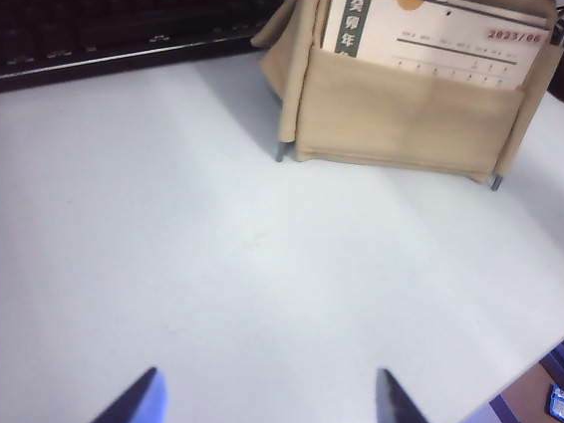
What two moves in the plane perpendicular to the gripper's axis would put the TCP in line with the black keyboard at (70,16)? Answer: Left by 16.1 centimeters, up by 3.5 centimeters
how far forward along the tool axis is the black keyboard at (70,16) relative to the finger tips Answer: Around 26.8 centimeters
